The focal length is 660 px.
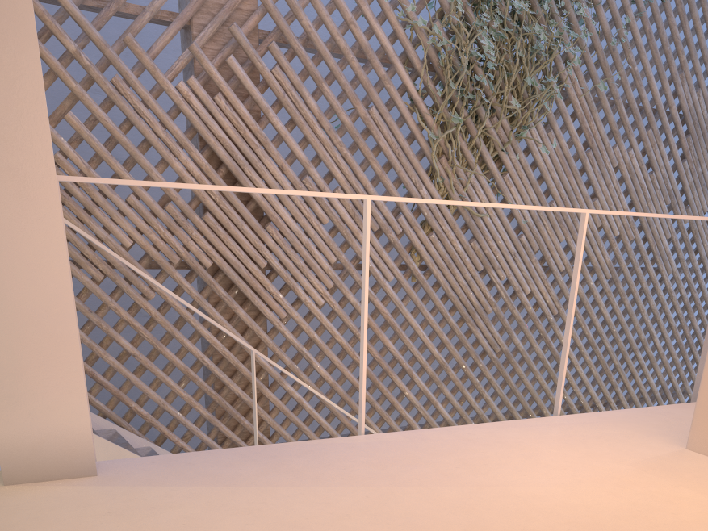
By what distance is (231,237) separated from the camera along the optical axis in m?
2.83

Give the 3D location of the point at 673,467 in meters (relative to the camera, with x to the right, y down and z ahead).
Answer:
(0.64, 0.38, 1.28)

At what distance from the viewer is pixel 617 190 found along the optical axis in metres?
3.82

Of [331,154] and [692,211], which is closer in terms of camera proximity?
[331,154]

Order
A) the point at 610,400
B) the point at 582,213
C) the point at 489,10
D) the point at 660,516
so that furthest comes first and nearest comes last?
the point at 610,400, the point at 489,10, the point at 582,213, the point at 660,516

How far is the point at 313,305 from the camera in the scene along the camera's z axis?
2.92 meters

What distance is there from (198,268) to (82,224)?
412 millimetres

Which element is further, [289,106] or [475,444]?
[289,106]

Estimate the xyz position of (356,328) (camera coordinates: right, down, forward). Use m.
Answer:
(0.01, 0.26, 3.03)

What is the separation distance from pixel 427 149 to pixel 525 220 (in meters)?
0.67

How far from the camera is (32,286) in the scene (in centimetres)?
112

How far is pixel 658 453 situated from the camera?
1.37 metres

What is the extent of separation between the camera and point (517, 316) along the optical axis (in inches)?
139

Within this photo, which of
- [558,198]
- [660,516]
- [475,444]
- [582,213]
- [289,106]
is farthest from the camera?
[558,198]

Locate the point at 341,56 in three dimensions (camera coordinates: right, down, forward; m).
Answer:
(-0.05, -0.76, 3.12)

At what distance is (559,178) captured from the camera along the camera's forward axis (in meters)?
3.61

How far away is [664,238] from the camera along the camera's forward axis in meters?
4.05

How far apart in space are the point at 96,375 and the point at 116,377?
164 centimetres

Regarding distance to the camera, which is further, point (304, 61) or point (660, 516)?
point (304, 61)

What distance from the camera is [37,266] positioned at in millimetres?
1121

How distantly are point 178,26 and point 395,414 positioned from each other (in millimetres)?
2892

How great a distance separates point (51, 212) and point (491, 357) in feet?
8.70

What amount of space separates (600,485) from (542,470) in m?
0.12
